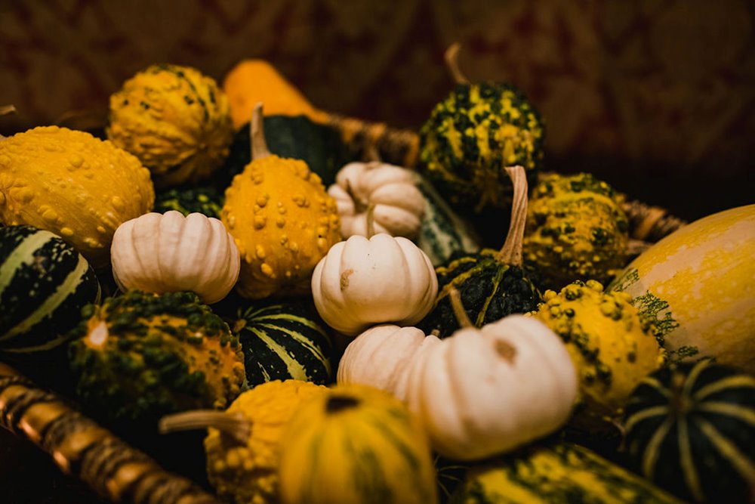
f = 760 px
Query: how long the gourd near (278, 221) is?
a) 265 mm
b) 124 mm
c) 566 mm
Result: b
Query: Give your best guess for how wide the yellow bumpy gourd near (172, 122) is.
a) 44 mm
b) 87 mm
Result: b
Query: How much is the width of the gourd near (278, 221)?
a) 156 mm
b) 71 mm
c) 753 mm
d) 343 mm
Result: b
